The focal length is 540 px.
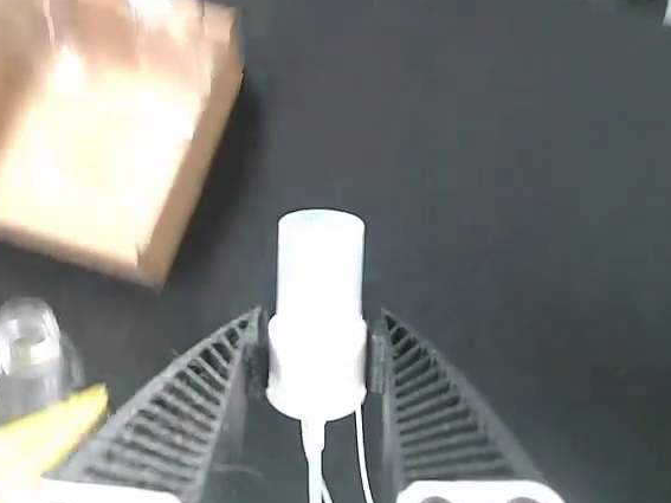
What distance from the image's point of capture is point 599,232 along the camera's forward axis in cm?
33.8

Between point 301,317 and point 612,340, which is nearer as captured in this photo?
point 301,317

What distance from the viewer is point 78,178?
34.7 cm

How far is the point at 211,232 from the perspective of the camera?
1.104 feet

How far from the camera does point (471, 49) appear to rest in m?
0.378

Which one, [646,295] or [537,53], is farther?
[537,53]

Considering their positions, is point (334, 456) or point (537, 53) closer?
point (334, 456)

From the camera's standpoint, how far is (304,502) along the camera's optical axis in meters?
0.291

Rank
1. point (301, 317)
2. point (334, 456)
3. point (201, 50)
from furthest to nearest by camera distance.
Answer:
point (201, 50) → point (334, 456) → point (301, 317)

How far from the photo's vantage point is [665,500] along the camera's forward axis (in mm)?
292

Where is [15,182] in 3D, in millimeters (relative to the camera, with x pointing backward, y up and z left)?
(-345, 45, 209)

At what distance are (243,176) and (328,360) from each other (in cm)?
24.7

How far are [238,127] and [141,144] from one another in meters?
0.066

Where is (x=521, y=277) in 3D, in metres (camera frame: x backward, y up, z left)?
(-0.329, -0.016, -0.112)

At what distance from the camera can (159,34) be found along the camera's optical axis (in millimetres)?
334

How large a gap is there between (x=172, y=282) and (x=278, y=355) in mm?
224

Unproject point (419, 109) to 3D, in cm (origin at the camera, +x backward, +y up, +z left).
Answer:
(-36.3, 9.5, -5.6)

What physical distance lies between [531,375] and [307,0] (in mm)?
296

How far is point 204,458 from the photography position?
8.3 cm

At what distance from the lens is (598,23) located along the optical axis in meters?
0.384

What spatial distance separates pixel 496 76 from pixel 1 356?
1.091 ft

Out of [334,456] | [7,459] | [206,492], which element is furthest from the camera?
[334,456]

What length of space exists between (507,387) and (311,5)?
0.954 ft
